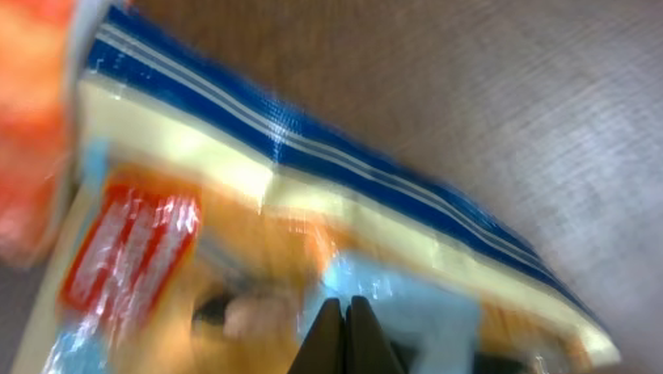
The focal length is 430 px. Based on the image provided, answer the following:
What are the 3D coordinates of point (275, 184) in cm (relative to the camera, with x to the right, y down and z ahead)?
(-1.3, -0.1, 9.8)

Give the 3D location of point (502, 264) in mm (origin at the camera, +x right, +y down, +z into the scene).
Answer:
(46, 21, 112)

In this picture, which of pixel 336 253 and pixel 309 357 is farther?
pixel 336 253

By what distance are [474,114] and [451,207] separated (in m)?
0.024

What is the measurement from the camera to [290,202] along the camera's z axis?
10.0 centimetres

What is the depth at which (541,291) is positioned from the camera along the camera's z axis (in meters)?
0.118

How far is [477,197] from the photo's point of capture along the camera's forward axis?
0.107 meters

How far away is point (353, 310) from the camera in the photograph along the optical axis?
3.42 inches

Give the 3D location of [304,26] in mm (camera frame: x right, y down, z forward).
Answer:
(-6, -33, 88)

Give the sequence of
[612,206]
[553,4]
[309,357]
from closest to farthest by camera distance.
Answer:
[309,357] → [553,4] → [612,206]

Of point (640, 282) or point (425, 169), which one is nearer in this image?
point (425, 169)

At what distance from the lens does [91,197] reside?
0.352 feet

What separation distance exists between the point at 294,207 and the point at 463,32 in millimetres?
55

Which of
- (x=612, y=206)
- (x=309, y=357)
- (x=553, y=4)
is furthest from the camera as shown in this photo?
(x=612, y=206)

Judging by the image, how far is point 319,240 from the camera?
0.103 metres

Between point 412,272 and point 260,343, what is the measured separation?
1.71 inches

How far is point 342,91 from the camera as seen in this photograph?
93mm

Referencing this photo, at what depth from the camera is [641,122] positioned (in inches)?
4.16

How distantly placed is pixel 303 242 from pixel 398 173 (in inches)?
1.11

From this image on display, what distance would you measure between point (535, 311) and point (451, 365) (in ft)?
0.092

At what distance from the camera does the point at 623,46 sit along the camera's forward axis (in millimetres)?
98

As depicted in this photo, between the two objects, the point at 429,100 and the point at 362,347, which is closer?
the point at 362,347

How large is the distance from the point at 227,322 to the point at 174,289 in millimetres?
16
